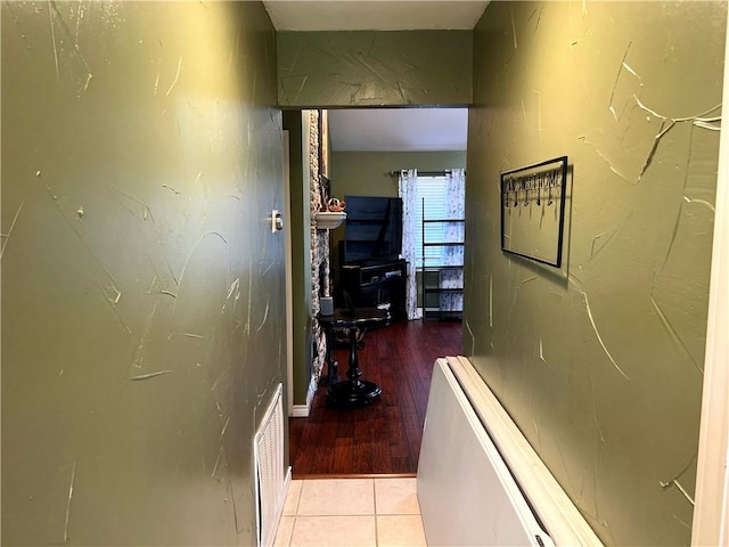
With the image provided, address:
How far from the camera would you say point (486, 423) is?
65.3 inches

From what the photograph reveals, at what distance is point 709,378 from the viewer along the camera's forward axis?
0.70 m

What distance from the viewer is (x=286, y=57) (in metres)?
2.32

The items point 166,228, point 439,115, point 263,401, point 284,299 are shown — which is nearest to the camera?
point 166,228

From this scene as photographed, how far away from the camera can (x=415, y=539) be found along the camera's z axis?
234cm

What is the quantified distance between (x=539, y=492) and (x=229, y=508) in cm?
91

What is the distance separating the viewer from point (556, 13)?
4.12ft

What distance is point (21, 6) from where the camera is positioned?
591 millimetres

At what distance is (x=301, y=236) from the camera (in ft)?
11.6

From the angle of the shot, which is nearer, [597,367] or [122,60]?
[122,60]

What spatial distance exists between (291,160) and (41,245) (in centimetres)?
289

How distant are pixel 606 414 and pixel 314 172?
3.67 metres

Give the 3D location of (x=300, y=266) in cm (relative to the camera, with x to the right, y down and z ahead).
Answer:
(-46, -5, 356)

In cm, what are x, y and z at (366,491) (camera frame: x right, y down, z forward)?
(1, 120, 274)

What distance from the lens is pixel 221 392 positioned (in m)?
1.43

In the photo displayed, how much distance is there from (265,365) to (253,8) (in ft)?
4.60

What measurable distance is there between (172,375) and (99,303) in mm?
350

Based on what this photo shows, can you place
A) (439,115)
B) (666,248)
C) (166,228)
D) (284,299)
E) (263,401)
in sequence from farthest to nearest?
(439,115) → (284,299) → (263,401) → (166,228) → (666,248)

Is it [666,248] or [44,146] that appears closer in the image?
[44,146]

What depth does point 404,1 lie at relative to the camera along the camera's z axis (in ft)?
6.61

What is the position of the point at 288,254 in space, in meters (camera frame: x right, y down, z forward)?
(-0.53, -0.13, 3.50)

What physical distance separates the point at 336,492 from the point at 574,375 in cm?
196
